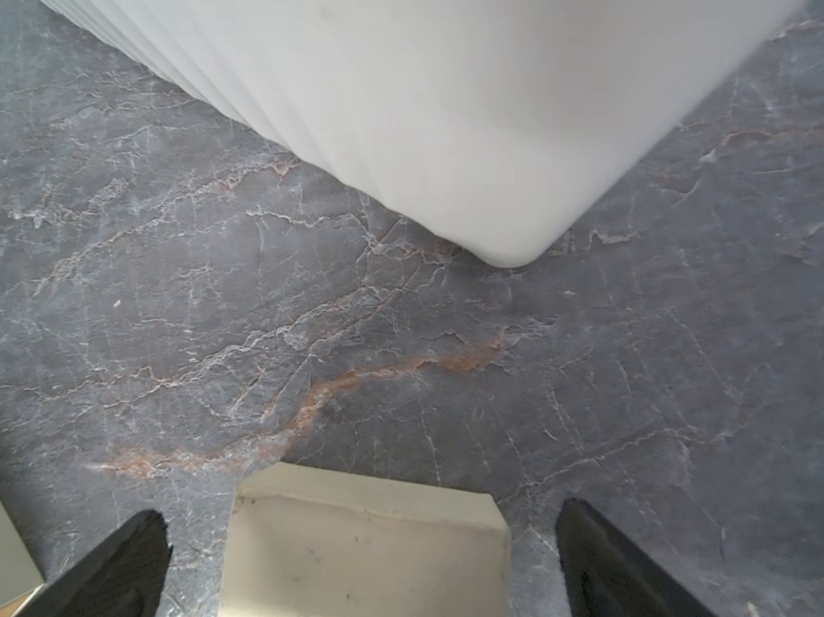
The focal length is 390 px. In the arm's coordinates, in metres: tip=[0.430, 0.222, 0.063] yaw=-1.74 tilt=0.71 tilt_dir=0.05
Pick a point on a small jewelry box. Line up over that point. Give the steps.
Small jewelry box: at (363, 586)
Spot straight below the gripper: (367, 526)
Gap right in the image: about -0.002 m
Gap up in the image: about -0.014 m
Image right, in the arm's axes = (cos(yaw), sin(yaw)) = (cos(-1.74), sin(-1.74)) = (-0.168, -0.986)
Image up, in the arm's axes = (-sin(yaw), cos(yaw)) = (0.986, -0.168)
Move = gap right * image right + gap up * image up = -0.002 * (-0.168, -0.986) + (-0.014) * (0.986, -0.168) = (-0.013, 0.004) m
New position = tip + move = (0.430, 0.222) + (-0.013, 0.004) = (0.417, 0.226) m
Distance to move = sqrt((-0.013)^2 + 0.004^2) = 0.014 m
Already lined up (within 0.02 m)? 0.014 < 0.02, so yes
